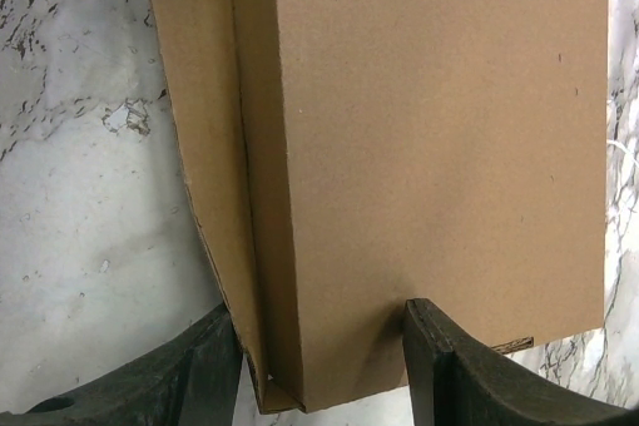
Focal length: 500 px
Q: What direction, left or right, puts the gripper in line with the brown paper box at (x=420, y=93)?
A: right
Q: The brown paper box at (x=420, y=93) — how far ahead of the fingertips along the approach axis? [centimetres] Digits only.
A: 4.5
